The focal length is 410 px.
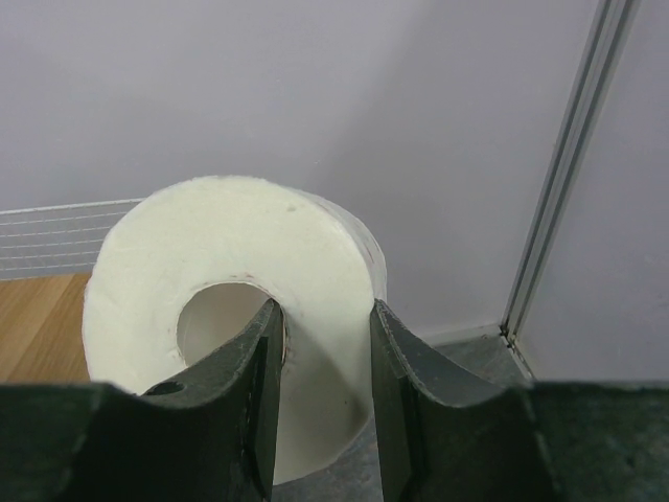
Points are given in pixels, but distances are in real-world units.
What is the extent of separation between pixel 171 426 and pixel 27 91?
54.2 cm

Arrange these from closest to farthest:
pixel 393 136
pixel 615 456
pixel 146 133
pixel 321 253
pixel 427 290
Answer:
1. pixel 615 456
2. pixel 321 253
3. pixel 146 133
4. pixel 393 136
5. pixel 427 290

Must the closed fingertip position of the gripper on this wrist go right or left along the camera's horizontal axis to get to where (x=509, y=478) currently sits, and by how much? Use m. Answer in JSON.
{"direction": "right", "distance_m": 0.020}

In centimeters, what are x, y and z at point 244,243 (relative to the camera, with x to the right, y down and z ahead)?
(-2.9, -0.3, 13.4)

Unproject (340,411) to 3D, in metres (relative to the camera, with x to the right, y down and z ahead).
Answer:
(0.003, 0.054, 0.138)

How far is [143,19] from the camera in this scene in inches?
16.36

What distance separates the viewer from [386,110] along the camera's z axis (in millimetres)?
510

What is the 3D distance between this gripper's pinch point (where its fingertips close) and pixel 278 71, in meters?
0.393

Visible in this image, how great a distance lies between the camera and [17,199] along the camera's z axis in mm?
513

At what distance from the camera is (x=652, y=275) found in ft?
1.565

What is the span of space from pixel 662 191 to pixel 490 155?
201 millimetres

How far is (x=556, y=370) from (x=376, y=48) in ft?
1.959

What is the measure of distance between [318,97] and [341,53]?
0.056 m

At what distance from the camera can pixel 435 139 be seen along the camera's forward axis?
0.546 m

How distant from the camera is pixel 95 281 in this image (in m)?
0.140

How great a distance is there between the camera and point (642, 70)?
1.480 feet

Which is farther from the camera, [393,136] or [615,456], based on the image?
[393,136]

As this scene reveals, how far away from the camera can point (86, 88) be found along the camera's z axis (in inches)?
17.60

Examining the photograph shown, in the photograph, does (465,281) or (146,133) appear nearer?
(146,133)

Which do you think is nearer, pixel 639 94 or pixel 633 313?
pixel 639 94

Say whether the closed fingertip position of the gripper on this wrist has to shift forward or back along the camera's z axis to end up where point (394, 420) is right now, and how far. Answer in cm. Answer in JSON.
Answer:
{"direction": "back", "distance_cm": 5.9}

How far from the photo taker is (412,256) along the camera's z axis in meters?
0.671

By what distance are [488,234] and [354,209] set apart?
9.23 inches

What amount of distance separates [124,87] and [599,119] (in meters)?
0.580

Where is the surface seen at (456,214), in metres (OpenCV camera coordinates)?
(0.191, -0.057, 0.631)

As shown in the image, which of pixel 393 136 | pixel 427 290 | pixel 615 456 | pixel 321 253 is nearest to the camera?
pixel 615 456

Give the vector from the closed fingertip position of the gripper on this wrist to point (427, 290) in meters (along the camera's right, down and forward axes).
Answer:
(0.170, 0.047, 0.578)
